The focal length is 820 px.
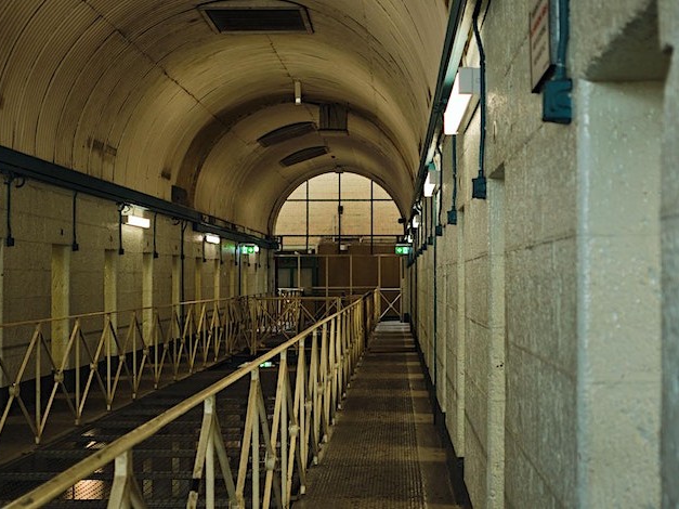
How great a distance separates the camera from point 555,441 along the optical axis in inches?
89.1

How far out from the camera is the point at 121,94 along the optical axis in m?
11.1

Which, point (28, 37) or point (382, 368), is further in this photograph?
point (382, 368)

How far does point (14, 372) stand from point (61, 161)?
259 cm

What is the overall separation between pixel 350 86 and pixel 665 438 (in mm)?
12422

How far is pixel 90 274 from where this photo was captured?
11233mm

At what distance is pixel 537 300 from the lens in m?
2.54

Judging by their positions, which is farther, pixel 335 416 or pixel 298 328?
pixel 298 328

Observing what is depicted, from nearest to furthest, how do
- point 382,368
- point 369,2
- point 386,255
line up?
point 369,2 < point 382,368 < point 386,255

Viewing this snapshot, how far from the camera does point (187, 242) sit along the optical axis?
1629 cm

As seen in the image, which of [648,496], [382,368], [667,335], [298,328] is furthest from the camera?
[298,328]

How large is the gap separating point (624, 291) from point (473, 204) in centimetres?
242

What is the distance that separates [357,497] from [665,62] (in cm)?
390

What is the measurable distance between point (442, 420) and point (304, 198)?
839 inches

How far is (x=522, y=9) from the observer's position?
277 centimetres

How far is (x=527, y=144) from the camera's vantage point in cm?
270

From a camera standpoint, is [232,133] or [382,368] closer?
[382,368]

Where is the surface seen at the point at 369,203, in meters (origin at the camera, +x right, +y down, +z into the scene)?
(1.03, -1.75, 27.88)

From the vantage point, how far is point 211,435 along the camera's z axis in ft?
10.2

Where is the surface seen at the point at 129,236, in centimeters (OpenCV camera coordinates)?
(-328, -28, 1286)

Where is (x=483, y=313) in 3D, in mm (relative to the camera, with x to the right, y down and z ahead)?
(696, 285, 3954)

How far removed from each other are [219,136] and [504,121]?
13345 mm

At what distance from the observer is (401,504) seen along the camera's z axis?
5.07 meters
